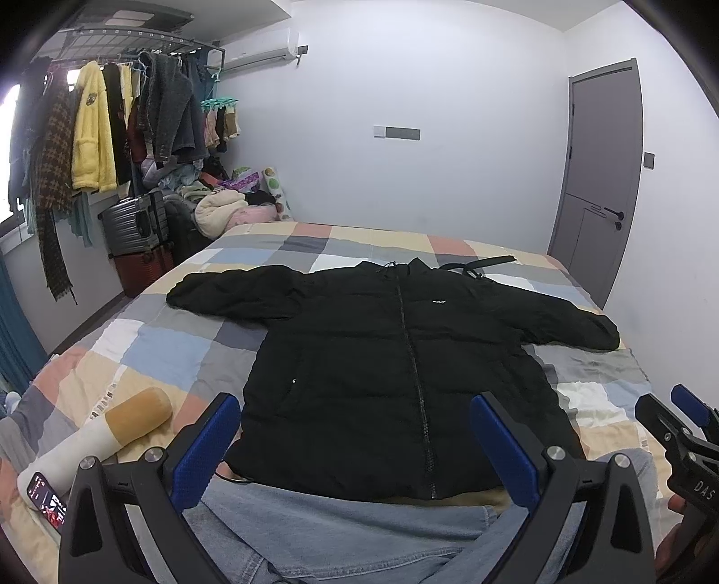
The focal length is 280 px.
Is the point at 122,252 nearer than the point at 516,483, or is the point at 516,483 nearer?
the point at 516,483

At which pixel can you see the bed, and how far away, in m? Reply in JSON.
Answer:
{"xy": [148, 342], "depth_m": 0.570}

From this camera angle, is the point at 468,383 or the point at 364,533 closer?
the point at 364,533

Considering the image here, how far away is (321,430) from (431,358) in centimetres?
25.0

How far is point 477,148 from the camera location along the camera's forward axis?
1.676 metres

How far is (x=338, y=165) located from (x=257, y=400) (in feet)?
6.626

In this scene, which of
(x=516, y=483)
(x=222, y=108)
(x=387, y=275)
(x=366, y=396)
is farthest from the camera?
(x=222, y=108)

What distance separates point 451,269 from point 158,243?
1938 millimetres

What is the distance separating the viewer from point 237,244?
1.127 meters

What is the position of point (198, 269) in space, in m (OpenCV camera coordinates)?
(-0.603, -0.166, 0.927)

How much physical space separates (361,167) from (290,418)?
2.019 meters

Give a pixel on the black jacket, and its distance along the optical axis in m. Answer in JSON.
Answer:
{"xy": [395, 360], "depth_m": 0.507}

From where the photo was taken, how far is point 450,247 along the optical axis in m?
1.144

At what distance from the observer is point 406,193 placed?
6.554 feet

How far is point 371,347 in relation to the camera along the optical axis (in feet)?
1.786

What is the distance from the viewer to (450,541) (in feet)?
0.808

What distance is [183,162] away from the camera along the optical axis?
1.392 meters

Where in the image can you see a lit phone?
(46, 499)

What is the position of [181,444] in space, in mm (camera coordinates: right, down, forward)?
(-57, 43, 70)

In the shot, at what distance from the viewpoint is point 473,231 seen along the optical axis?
204.5 cm
